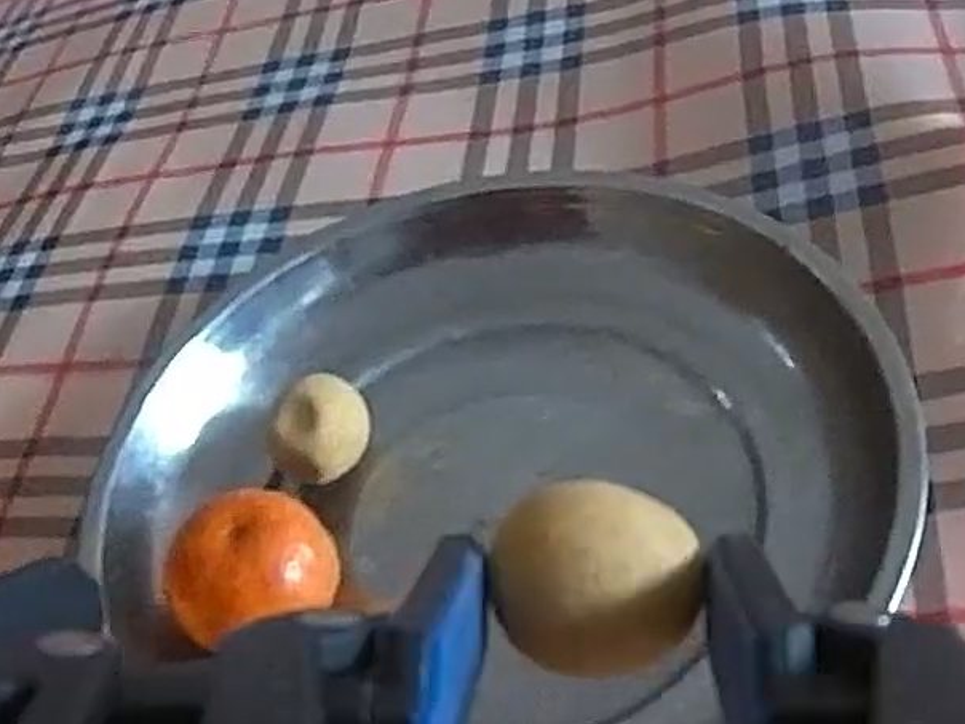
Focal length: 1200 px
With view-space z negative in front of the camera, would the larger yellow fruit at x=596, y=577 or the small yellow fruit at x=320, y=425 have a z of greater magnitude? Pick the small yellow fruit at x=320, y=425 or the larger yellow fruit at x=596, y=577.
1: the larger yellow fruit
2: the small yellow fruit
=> 2
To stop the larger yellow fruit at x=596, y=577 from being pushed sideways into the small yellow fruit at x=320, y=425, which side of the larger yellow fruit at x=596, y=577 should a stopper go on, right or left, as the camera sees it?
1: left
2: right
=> 1
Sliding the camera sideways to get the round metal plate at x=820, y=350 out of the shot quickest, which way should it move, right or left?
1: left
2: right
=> 1
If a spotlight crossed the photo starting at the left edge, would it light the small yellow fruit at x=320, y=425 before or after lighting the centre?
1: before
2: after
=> 1
